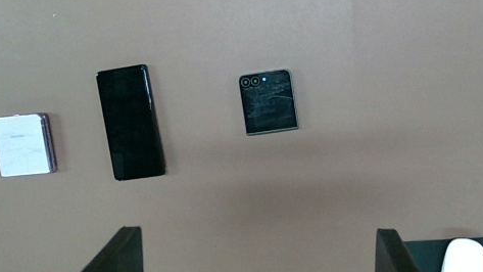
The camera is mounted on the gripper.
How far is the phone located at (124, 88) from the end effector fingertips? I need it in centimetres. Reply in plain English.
approx 44.6cm
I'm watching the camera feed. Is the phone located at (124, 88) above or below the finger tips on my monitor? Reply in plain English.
In the photo, the phone located at (124, 88) is above the finger tips.
